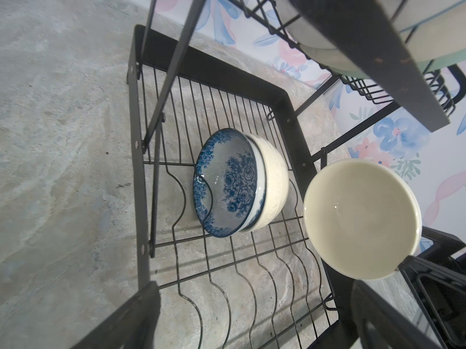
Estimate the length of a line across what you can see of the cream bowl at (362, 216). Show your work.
True size ≈ 11.3 cm
Edge pixels: (320, 255), (402, 179)
Size in pixels = sqrt((402 - 320)^2 + (255 - 179)^2) = 112 px
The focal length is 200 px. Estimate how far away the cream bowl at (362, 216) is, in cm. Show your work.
Depth = focal length * true size / size in pixels = 200 * 11.3 / 112 = 20.2 cm
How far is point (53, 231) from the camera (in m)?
0.178
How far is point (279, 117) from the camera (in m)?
0.423
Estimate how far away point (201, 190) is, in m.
0.262
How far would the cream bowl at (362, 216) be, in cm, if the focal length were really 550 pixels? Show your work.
Depth = focal length * true size / size in pixels = 550 * 11.3 / 112 = 55.5 cm
